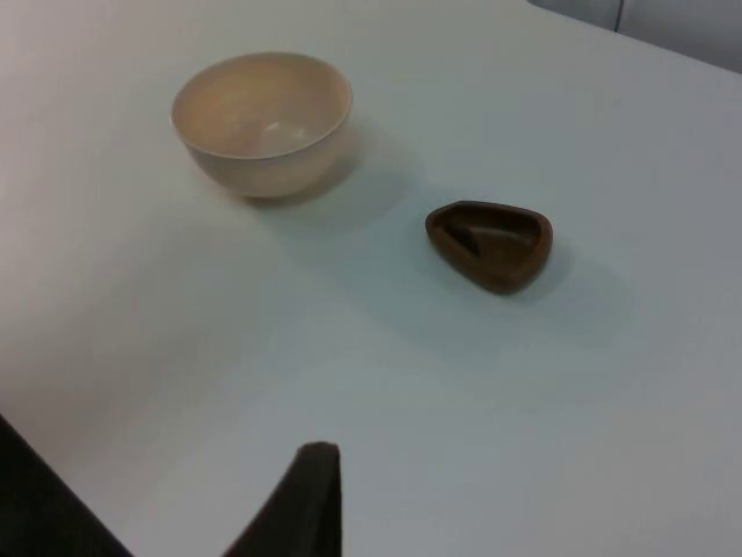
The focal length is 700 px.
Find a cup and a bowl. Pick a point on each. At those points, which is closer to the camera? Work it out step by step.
Cup: at (489, 243), depth: about 53.2 cm
Bowl: at (261, 116), depth: about 63.3 cm
Depths: 53.2 < 63.3
Closer: cup
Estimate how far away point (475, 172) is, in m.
0.604
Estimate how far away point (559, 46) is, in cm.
72.7
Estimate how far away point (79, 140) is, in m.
0.657
